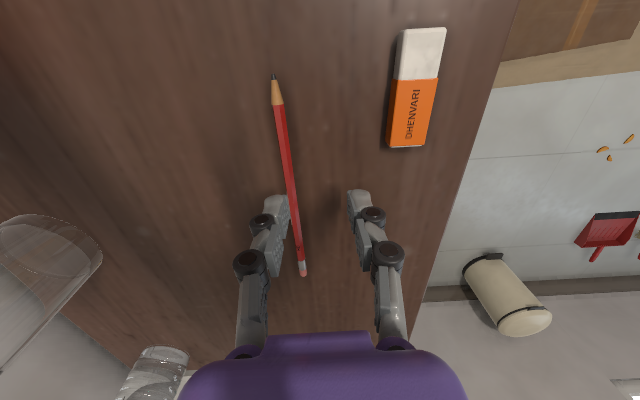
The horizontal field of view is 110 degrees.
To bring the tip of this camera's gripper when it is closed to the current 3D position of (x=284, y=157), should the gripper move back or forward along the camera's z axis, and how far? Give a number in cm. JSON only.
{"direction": "forward", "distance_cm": 2.2}

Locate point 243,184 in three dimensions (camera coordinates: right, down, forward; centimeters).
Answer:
(-5.8, -1.2, 17.1)

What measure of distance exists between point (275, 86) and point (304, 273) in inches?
6.44

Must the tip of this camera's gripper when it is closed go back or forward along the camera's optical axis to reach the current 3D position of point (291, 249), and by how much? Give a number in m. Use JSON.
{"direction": "forward", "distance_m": 0.080}

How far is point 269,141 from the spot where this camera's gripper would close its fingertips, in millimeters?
64

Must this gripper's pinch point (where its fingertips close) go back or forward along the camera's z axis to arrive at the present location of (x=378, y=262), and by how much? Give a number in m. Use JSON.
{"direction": "back", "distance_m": 0.040}

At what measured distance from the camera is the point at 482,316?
4.497 feet

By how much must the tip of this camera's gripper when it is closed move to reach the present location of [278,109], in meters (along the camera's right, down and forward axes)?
(-0.024, -0.064, 0.005)

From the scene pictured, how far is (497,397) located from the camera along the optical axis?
1057 millimetres

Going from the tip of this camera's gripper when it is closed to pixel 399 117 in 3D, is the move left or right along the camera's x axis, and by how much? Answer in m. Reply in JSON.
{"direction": "right", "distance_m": 0.049}

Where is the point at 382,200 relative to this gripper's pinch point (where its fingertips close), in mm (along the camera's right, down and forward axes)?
(52, -9, 52)

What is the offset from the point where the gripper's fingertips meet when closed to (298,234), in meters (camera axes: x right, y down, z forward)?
(-0.017, 0.020, 0.060)

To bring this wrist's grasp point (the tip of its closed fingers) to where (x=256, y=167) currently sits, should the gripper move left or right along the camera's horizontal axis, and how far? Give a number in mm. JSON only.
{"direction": "left", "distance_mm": 45}

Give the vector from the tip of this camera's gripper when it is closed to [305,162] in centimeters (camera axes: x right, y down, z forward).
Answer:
(-0.9, -3.7, 3.2)

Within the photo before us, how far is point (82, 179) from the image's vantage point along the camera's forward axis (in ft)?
0.544

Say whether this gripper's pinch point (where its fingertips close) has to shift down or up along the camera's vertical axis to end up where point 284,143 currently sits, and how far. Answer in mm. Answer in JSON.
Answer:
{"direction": "up", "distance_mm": 46}

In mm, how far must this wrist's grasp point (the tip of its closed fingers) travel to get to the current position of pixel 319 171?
48

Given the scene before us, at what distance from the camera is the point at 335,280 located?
237 millimetres
